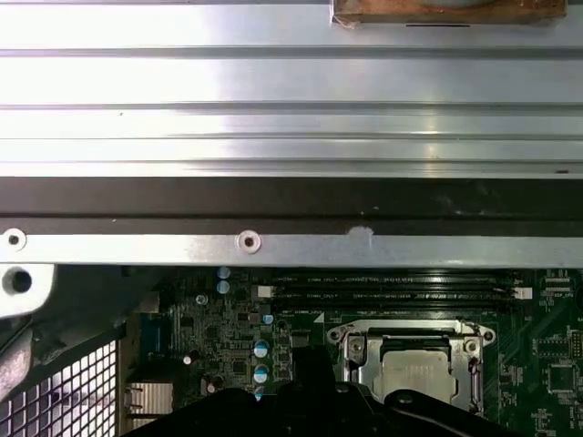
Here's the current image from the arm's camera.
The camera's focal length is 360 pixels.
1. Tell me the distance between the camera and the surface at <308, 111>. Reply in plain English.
Around 253 millimeters.
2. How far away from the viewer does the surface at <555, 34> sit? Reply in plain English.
About 249 millimeters from the camera.
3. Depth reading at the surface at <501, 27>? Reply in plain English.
I'd estimate 250 millimeters.
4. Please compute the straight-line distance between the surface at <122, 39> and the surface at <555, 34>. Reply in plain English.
Looks like 303 millimeters.
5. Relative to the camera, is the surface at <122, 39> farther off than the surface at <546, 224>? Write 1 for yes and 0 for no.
1
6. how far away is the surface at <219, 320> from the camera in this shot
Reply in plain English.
Around 222 millimeters.
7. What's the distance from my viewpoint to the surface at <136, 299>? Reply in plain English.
It's roughly 159 millimeters from the lens.
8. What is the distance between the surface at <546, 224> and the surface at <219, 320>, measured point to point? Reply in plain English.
roughly 187 millimeters
